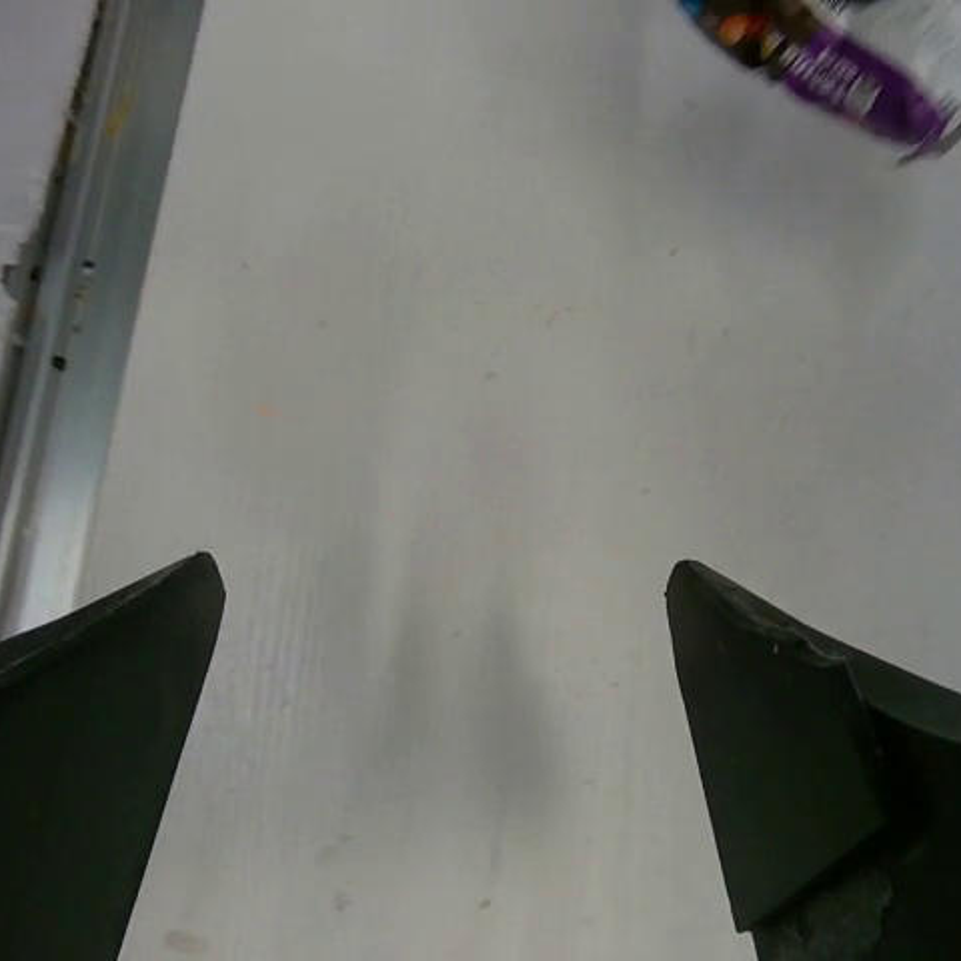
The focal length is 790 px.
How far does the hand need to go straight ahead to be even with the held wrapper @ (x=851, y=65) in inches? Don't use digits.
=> Six inches
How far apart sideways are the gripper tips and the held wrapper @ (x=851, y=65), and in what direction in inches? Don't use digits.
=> Right: five inches
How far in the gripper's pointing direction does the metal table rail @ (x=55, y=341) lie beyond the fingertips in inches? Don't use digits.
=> Six inches
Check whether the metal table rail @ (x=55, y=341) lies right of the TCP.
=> No
